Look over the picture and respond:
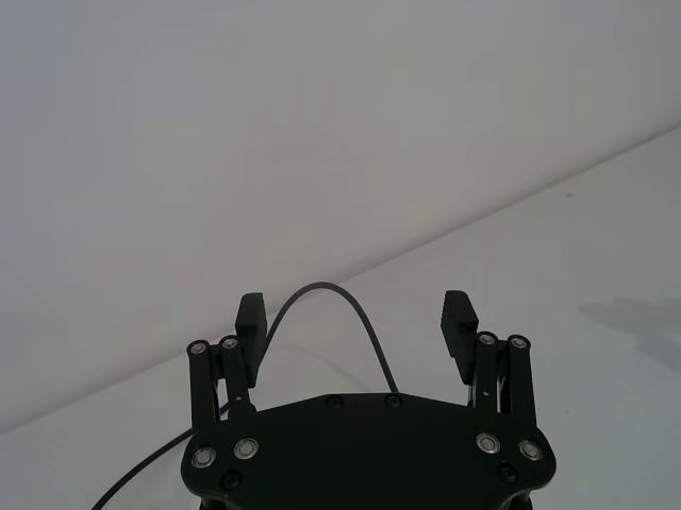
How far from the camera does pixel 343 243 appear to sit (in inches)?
17.89

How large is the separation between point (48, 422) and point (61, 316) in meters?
0.11

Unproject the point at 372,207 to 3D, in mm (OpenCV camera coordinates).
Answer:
(35, -52, 446)

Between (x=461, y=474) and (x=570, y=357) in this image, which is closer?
(x=461, y=474)

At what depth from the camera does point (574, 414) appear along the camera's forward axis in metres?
0.28

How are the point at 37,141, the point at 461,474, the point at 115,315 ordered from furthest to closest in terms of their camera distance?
1. the point at 115,315
2. the point at 37,141
3. the point at 461,474

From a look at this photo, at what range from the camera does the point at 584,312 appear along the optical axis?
0.35m

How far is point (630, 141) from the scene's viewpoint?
1.917 ft

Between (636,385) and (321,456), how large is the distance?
10.90 inches

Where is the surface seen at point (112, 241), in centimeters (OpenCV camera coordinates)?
(-19.2, -1.3, 35.1)

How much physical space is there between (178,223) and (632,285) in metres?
0.40

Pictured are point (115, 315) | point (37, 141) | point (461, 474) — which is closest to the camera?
point (461, 474)

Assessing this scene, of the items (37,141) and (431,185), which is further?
(431,185)

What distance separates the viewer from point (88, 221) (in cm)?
33.4

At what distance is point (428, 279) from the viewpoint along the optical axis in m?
0.45

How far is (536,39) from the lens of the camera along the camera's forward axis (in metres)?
0.42

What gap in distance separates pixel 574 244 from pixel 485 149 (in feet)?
0.46

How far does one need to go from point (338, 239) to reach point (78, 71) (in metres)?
0.27

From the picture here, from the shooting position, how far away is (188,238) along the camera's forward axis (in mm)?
377

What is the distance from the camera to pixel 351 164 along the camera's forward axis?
0.40 m

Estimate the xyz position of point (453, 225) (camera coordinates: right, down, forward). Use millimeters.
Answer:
(141, -38, 516)

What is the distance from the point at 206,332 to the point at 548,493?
0.34m

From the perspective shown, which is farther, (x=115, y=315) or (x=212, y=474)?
(x=115, y=315)
